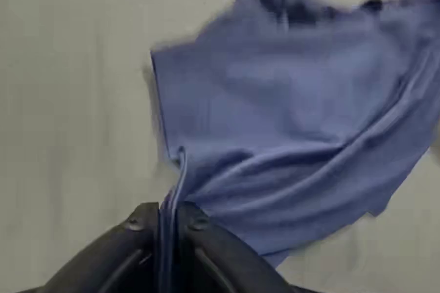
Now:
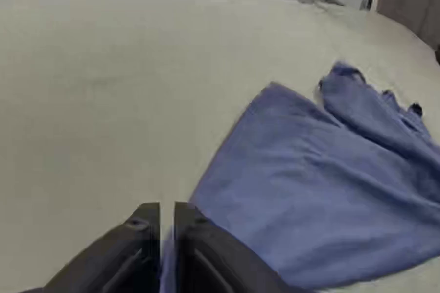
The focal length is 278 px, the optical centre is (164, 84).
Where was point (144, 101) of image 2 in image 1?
[34, 20]
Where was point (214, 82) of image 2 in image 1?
out of view
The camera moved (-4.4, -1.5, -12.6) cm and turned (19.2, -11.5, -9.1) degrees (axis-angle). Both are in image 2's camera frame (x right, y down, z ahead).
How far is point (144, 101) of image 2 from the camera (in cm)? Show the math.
Match in image 1: (34, 20)
Lens distortion: too large to triangulate
Depth ≈ 43.0 cm
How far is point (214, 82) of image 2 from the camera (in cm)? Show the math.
Match in image 1: out of view, so can't triangulate
Depth ≈ 48.7 cm
